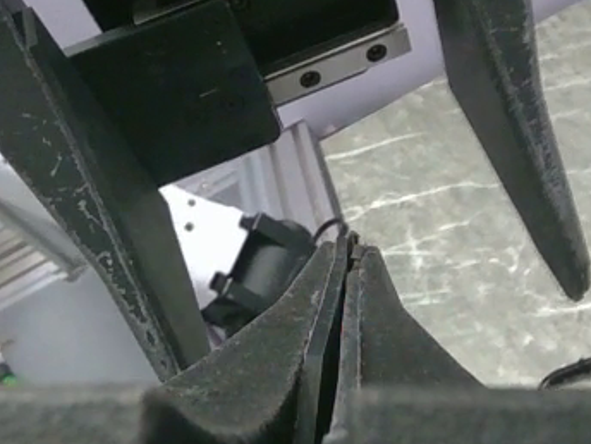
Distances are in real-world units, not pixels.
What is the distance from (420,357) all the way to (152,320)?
0.080m

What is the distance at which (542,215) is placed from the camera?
0.153 meters

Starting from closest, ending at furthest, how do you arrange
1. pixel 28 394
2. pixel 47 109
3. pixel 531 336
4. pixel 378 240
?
1. pixel 28 394
2. pixel 47 109
3. pixel 531 336
4. pixel 378 240

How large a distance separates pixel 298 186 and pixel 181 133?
1.851 feet

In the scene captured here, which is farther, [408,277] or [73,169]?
[408,277]

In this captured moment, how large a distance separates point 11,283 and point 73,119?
0.812 meters

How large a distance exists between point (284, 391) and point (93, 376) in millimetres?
701

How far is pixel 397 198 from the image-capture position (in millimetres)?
686

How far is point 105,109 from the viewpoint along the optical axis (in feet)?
0.609

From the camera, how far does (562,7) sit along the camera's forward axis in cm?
76.5

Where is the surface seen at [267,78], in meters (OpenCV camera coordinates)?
(-0.007, -0.039, 0.200)

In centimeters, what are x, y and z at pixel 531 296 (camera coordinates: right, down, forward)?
(17.9, 5.7, 55.5)

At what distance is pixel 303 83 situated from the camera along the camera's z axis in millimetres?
206

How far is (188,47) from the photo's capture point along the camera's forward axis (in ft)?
0.596

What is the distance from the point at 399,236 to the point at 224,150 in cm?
46.7

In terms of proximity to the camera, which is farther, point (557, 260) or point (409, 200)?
point (409, 200)

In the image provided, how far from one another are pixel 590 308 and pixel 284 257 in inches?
8.77

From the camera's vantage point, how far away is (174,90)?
0.189 metres

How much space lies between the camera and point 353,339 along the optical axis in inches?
3.72

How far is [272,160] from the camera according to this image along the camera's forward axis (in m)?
0.810

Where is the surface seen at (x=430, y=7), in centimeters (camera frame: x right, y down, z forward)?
(13.7, -21.8, 73.6)

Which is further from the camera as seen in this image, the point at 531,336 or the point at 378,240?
the point at 378,240

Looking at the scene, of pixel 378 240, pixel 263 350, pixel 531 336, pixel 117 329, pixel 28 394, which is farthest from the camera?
pixel 117 329
